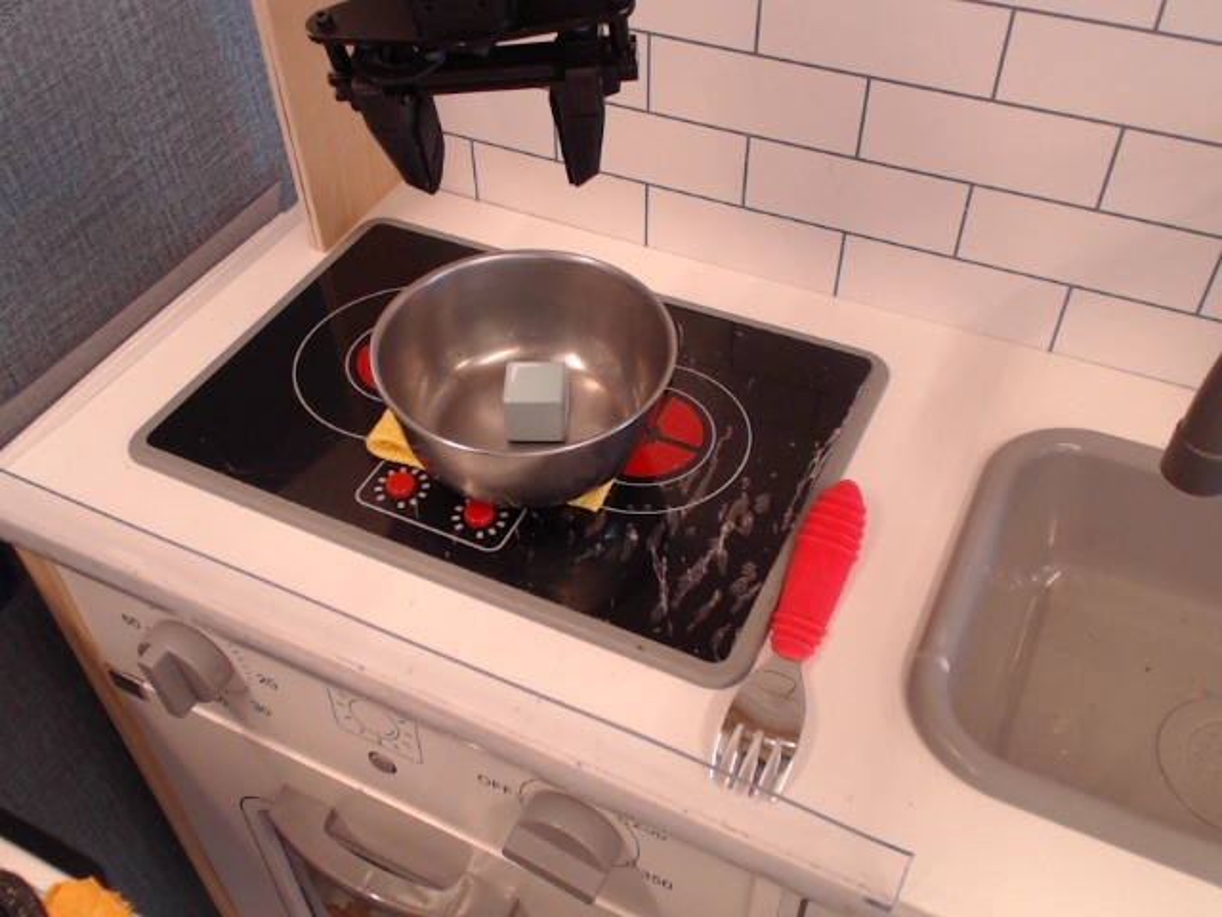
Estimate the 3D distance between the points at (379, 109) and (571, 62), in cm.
6.5
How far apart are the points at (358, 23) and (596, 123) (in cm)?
8.0
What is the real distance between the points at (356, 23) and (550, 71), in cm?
6.2
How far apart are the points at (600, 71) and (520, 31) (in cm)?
3.1
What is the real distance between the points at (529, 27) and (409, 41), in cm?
3.7
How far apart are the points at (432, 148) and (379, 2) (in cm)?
5.8
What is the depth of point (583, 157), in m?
0.393
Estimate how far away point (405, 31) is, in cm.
35.8
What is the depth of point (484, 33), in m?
0.351
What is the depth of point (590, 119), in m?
0.376
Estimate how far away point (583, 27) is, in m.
0.352
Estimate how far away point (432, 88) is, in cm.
38.0
